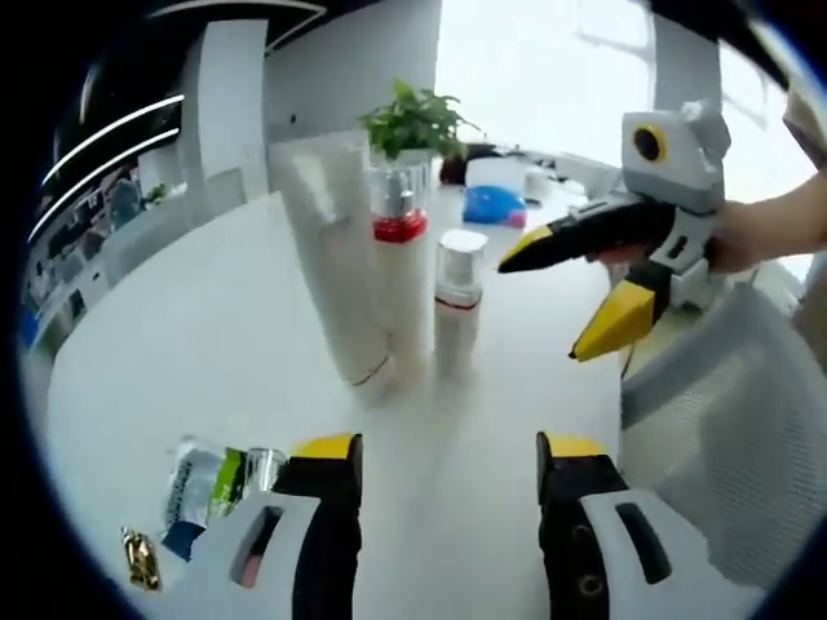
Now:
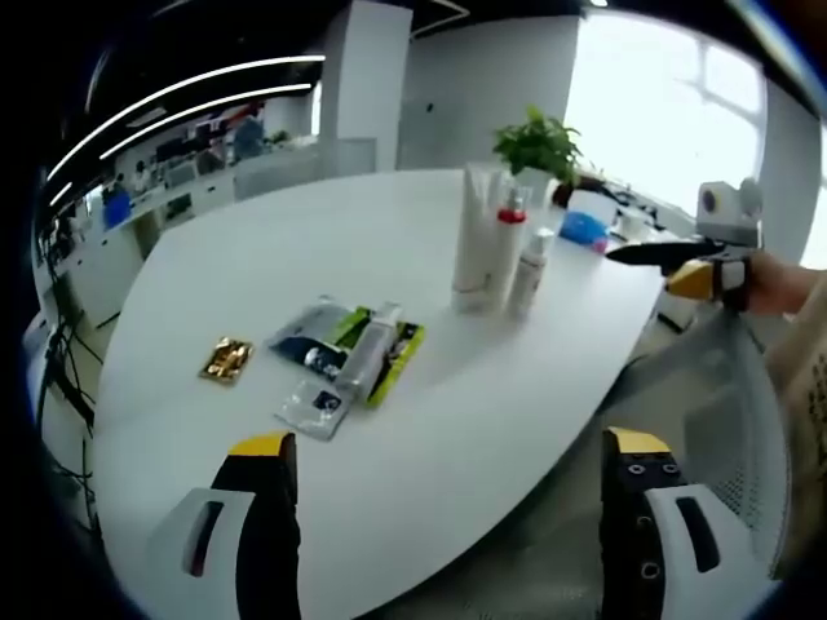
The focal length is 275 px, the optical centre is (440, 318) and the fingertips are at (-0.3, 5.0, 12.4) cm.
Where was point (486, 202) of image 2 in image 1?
[335, 214]
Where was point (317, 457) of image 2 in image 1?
out of view
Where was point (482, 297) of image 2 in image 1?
[393, 370]
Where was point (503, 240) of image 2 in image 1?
[395, 273]
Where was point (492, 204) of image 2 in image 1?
[359, 217]
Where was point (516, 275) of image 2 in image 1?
[436, 323]
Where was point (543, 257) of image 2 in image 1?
[475, 289]
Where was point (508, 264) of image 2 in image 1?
[416, 305]
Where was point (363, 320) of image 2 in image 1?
[239, 473]
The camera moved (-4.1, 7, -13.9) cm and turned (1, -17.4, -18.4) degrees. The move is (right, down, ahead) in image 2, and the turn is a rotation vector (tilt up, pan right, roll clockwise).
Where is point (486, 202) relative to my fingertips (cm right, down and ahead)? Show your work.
Same point in image 1: (335, 214)
Lens distortion: too large to triangulate
Estimated depth ≈ 27.1 cm
Right of the camera ≈ 4.9 cm
Down from the camera ≈ -12.3 cm
Offset = (right, down, depth) − fingertips = (4.9, -12.3, 27.1) − (-0.3, 5.0, 12.4) = (5.2, -17.3, 14.7) cm
Between the fingers? no
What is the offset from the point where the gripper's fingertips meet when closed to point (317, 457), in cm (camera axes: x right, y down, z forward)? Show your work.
Same point in image 1: out of view, so can't triangulate
Estimated depth ≈ 18.9 cm
Right of the camera ≈ -10.2 cm
Down from the camera ≈ 11.6 cm
Offset = (right, down, depth) − fingertips = (-10.2, 11.6, 18.9) − (-0.3, 5.0, 12.4) = (-9.9, 6.6, 6.5) cm
Between the fingers? no
